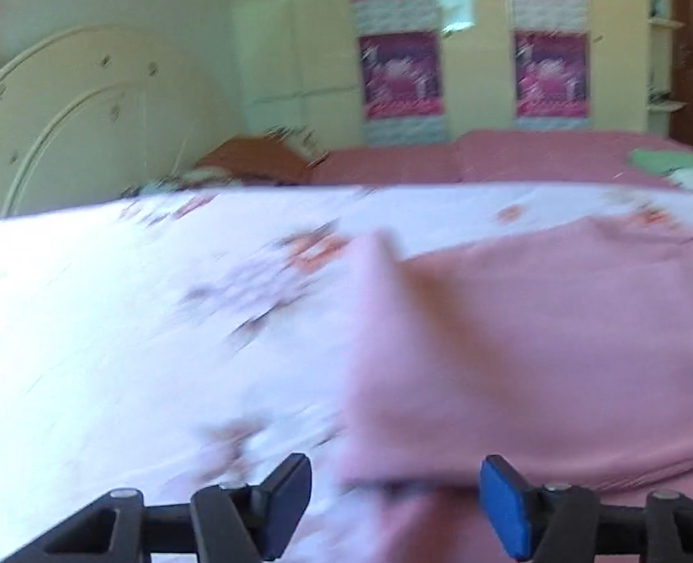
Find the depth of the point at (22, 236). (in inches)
About 20.4 inches.
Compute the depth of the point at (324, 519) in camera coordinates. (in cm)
About 18.0 centimetres.
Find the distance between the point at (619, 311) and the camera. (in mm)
About 264 millimetres.
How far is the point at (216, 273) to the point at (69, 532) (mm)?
About 319 millimetres.
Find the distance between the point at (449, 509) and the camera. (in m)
About 0.171 metres.
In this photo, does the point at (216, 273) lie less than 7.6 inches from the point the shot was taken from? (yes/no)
No.
